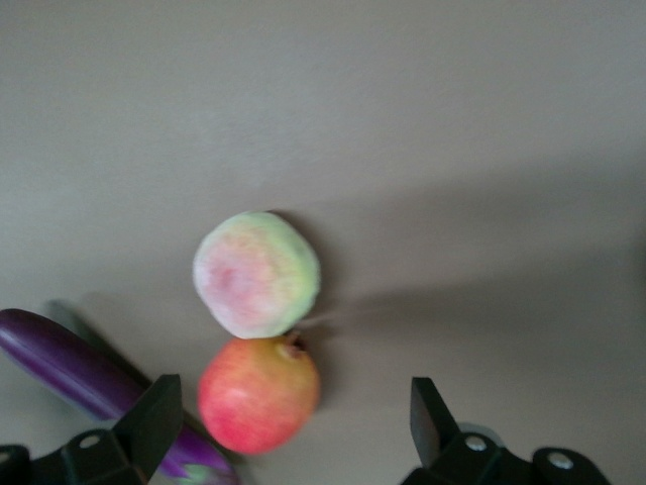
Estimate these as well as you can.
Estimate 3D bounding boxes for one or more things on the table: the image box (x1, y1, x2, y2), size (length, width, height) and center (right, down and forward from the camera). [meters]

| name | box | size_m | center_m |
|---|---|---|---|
| pink green peach | [193, 212, 320, 338] | [0.072, 0.064, 0.066] | [-0.037, 0.016, 0.252] |

